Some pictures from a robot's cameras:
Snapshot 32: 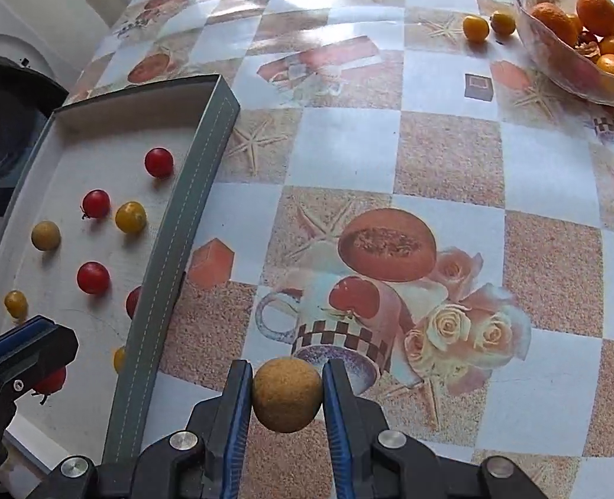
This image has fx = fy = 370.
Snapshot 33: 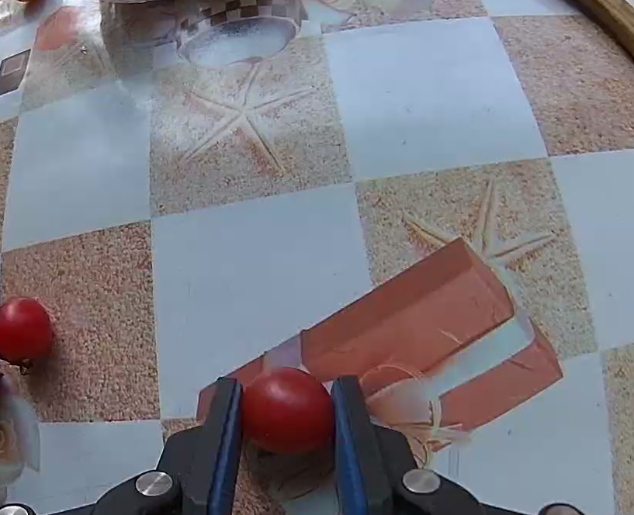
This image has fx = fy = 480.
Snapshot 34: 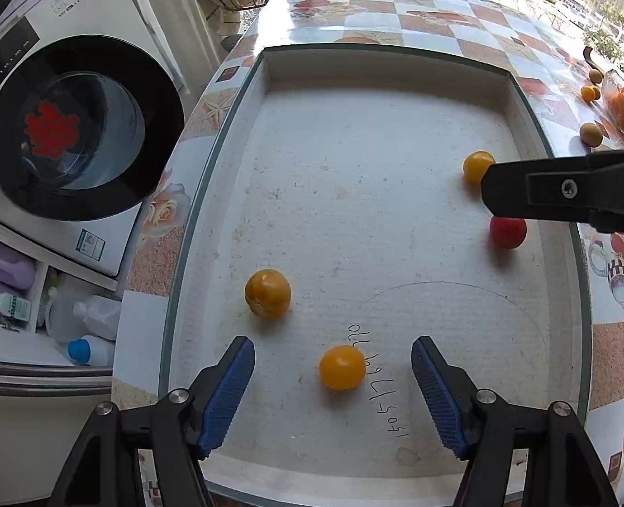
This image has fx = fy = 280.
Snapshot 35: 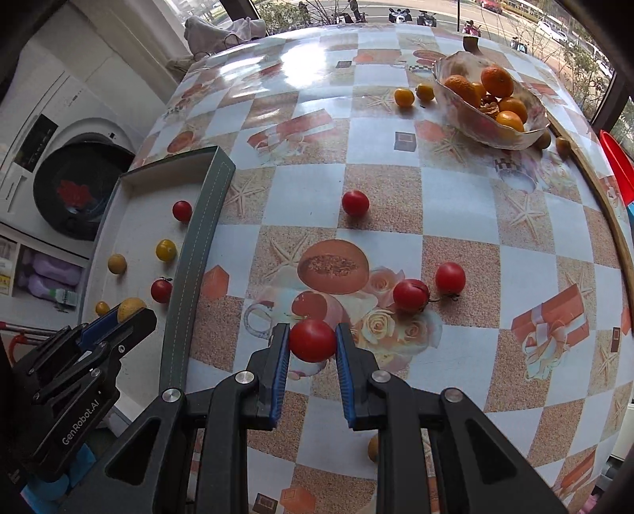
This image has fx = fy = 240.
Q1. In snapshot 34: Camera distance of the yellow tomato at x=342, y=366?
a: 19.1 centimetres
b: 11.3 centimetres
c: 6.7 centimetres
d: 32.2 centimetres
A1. b

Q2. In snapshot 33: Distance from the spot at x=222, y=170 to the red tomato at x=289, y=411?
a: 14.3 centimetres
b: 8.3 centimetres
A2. b

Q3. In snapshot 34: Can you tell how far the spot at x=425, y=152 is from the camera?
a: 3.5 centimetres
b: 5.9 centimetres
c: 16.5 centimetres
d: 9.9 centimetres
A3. c

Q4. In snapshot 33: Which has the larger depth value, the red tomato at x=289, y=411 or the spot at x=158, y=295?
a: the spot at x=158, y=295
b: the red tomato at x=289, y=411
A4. a

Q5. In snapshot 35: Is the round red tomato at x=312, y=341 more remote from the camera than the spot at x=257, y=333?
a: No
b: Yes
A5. a

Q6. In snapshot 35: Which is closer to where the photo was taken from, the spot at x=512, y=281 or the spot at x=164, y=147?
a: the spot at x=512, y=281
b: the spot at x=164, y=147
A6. a

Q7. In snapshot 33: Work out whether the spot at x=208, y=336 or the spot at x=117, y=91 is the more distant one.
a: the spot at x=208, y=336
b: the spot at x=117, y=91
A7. b

